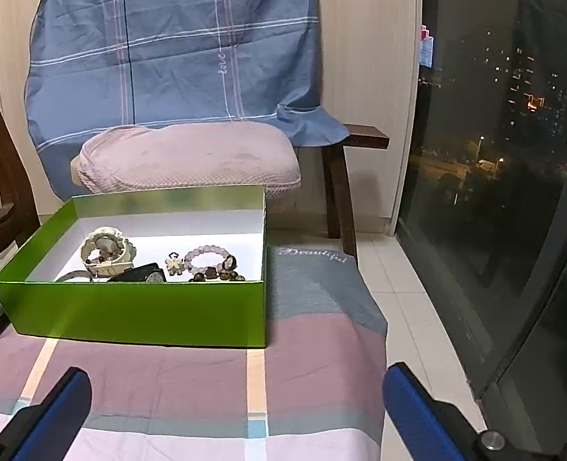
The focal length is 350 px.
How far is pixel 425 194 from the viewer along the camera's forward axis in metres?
1.163

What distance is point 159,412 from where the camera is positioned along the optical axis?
23.0cm

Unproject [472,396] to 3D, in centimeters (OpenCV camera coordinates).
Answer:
(49.0, 39.3, 71.2)

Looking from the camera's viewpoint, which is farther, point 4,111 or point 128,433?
point 4,111

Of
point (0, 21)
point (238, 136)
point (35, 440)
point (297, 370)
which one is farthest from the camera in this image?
point (0, 21)

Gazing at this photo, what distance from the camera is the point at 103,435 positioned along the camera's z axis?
0.670 feet

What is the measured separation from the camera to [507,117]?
2.291 ft

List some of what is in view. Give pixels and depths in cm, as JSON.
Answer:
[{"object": "watch", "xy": [106, 249], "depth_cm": 40.1}]

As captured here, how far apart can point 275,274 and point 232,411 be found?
0.571ft

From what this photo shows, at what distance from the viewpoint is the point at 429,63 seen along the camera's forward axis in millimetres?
1033

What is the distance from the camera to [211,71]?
38.96 inches

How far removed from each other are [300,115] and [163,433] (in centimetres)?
95.3

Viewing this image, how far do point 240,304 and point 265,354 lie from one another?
0.057 m

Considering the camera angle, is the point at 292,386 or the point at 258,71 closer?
the point at 292,386

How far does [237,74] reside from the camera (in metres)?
1.002

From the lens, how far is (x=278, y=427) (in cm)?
22.6

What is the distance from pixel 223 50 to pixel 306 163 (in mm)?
473

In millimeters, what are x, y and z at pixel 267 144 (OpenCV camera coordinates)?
(-26, -154, 614)
